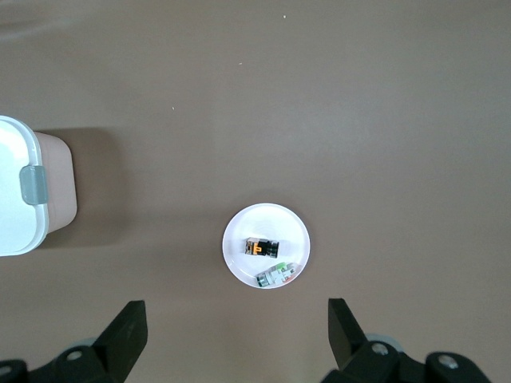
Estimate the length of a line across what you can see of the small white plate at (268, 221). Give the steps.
Physical span ~ 18.3 cm
Edges: (224, 253), (308, 235)
Span in the image = sqrt((308 - 224)**2 + (253 - 235)**2) = 86 px
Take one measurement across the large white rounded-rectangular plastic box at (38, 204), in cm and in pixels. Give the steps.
Physical span ~ 20.7 cm
Edges: (38, 132), (38, 245)
Span in the image = 245 - 132 = 113 px
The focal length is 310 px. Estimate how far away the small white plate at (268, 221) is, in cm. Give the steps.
Depth = focal length * physical span / span in the image = 310 * 18.3 / 86 = 66.0 cm
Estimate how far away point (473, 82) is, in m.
0.621
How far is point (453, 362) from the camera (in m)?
0.093
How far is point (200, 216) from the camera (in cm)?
66.6
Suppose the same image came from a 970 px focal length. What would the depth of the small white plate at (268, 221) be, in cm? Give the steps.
Depth = focal length * physical span / span in the image = 970 * 18.3 / 86 = 206.4 cm
